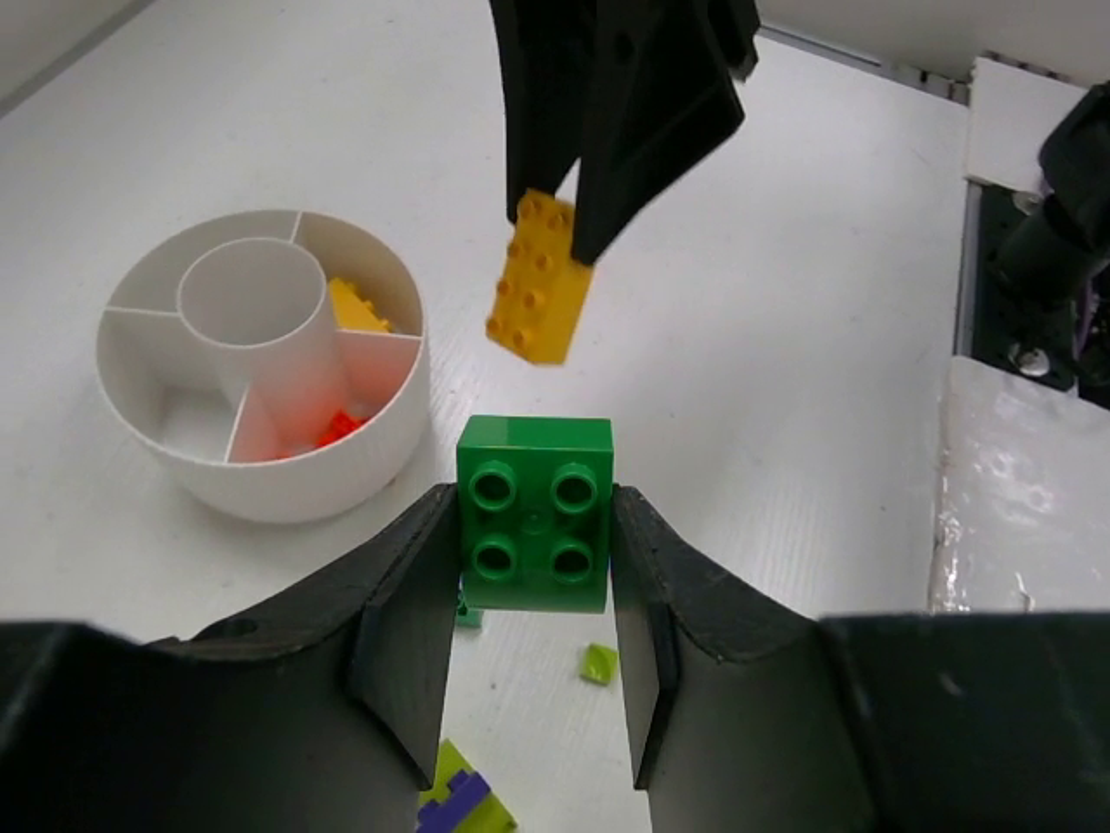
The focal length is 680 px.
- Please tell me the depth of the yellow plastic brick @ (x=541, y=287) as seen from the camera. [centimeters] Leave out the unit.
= 26.7
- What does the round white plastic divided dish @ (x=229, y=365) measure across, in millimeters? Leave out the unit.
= 146
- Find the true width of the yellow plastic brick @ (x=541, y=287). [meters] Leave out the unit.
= 0.035
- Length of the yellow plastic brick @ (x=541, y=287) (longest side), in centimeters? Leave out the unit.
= 6.1
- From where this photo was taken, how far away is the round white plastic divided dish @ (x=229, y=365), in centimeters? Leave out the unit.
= 28.8
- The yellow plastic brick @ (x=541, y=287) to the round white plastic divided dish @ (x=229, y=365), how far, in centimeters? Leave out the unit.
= 13.9
